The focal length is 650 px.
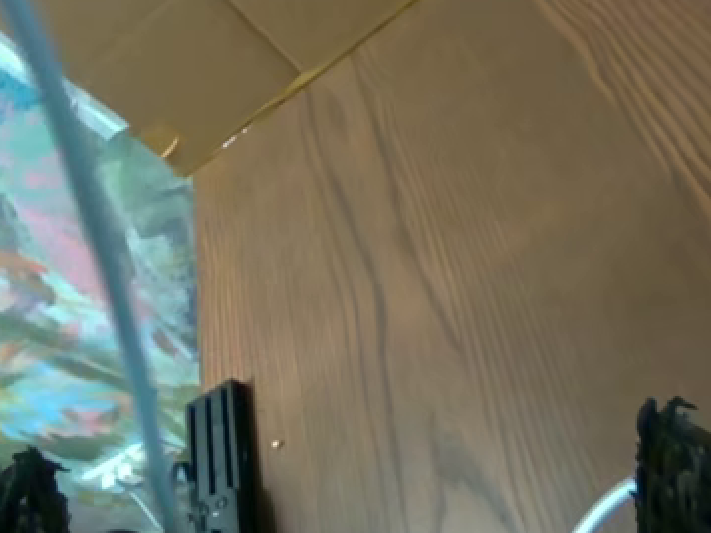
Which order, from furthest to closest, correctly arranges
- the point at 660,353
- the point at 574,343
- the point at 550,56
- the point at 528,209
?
the point at 550,56
the point at 528,209
the point at 574,343
the point at 660,353

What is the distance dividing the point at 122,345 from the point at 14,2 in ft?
2.041

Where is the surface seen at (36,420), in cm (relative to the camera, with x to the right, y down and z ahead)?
(-62.9, 30.5, 124.7)

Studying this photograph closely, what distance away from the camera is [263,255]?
2.210ft

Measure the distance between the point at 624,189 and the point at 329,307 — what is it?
261mm

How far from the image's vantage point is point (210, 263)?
2.394 ft

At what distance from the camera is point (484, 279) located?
49.8cm

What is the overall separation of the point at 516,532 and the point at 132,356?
34.59 inches

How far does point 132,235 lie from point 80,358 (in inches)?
13.08

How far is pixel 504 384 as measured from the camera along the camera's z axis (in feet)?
1.470

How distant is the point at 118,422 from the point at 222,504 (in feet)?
2.938

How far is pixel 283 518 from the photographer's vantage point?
0.506m

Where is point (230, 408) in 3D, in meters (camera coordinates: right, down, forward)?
(-0.112, 0.126, 0.570)

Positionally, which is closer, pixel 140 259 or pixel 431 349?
pixel 431 349

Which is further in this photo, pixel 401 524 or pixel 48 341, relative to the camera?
pixel 48 341

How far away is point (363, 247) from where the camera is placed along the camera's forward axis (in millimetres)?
594

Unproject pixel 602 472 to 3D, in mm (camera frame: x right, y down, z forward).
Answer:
(145, 121, 387)

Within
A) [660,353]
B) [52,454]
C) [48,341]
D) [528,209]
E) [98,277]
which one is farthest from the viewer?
[52,454]

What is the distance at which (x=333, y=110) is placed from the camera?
72.1 cm

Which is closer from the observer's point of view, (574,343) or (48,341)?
(574,343)

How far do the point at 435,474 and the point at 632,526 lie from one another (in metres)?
0.129

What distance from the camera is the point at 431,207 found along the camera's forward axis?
1.854 feet

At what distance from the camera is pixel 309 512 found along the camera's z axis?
0.495m
